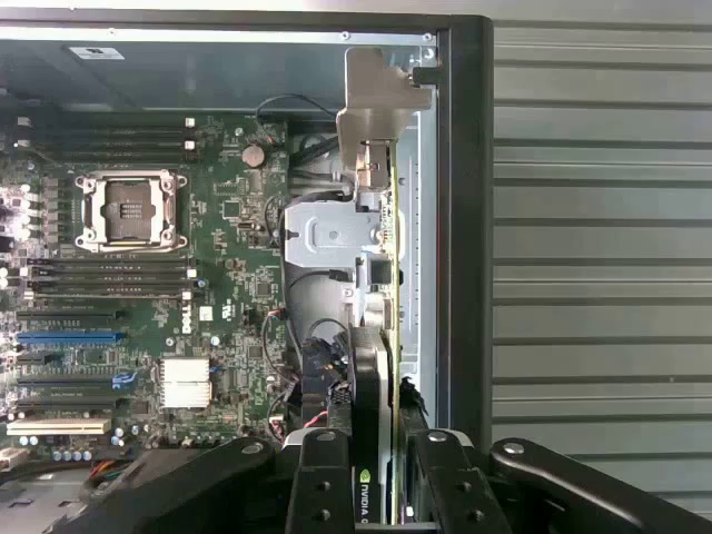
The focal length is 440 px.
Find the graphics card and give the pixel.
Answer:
[369,379]

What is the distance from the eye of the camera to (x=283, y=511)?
98mm

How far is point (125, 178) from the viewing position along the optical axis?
327mm

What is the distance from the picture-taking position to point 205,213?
0.331 m

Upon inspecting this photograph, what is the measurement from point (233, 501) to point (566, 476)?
69mm

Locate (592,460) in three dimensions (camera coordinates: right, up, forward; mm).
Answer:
(191, -151, 349)

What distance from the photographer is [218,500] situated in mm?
86

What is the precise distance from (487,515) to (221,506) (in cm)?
5.2

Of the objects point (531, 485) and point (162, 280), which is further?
point (162, 280)

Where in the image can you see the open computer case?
(466, 223)

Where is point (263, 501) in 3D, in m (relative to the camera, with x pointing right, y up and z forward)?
(-0.020, -0.050, 0.096)

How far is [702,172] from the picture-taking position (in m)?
0.342

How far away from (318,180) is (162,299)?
15.0 cm

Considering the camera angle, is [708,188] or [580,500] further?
[708,188]

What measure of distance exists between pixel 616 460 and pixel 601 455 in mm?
12

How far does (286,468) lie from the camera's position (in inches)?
3.90

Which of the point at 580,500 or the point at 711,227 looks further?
the point at 711,227

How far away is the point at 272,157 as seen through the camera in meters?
0.331

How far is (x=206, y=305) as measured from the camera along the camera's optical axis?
13.05 inches
